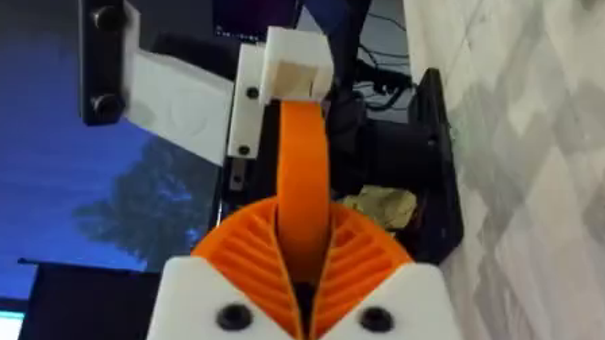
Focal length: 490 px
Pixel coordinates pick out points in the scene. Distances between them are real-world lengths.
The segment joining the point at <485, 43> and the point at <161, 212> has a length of 255.3 centimeters.
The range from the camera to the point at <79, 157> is 282.5 centimeters.
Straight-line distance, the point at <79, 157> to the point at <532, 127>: 288.4 centimeters.
